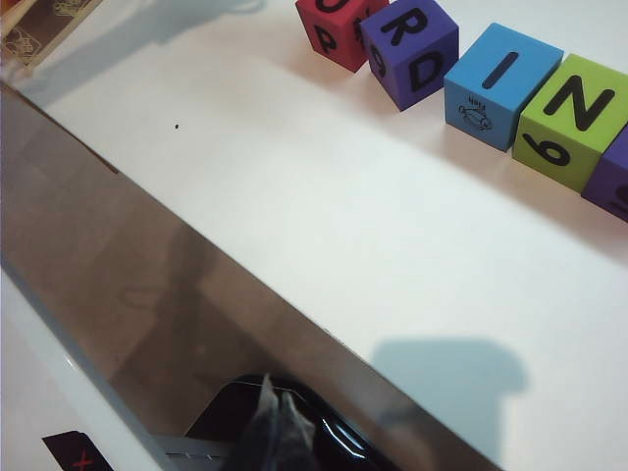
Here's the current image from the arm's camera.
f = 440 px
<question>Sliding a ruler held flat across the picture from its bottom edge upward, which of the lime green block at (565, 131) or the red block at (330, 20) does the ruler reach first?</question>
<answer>The lime green block.</answer>
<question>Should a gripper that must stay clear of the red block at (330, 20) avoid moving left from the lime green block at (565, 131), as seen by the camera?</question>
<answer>Yes.</answer>
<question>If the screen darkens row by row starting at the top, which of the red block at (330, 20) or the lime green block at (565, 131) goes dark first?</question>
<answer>The red block.</answer>
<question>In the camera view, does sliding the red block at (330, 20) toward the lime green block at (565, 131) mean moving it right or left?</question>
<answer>Right.</answer>
